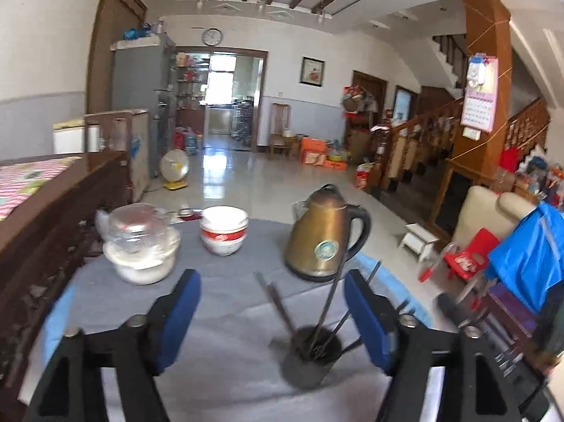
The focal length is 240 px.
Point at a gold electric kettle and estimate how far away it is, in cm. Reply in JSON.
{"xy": [320, 235], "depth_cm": 55.1}
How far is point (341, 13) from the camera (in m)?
2.814
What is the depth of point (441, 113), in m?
2.797
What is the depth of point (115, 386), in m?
0.260
